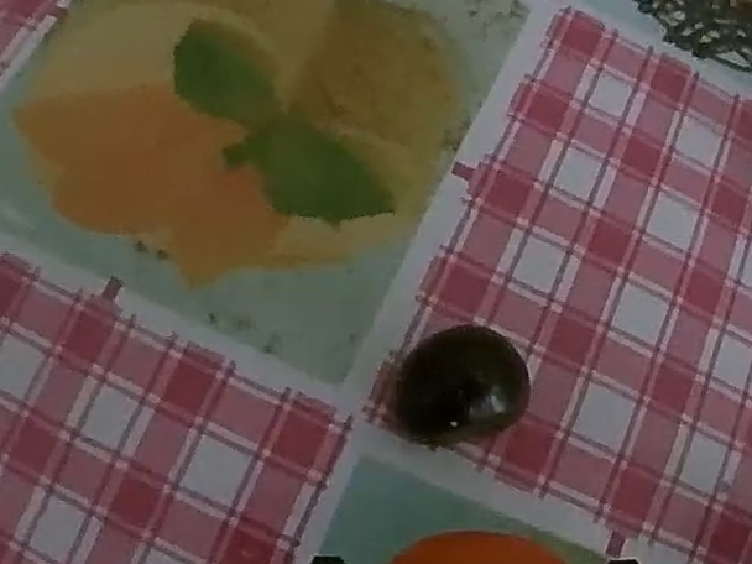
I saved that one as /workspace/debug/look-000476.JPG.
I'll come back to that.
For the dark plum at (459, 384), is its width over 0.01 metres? yes
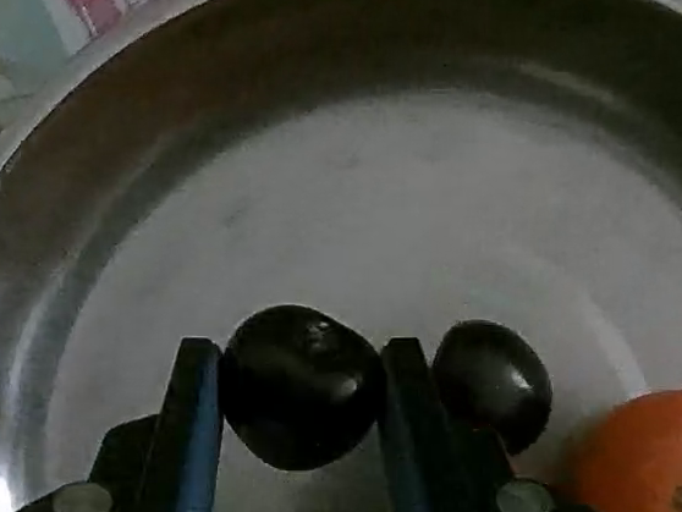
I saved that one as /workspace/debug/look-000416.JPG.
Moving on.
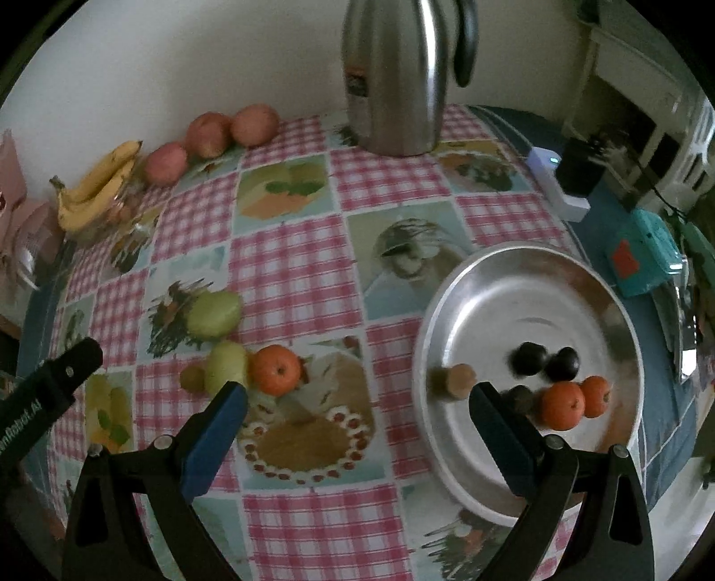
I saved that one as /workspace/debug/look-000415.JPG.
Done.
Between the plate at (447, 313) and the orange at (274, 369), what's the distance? around 0.133 metres
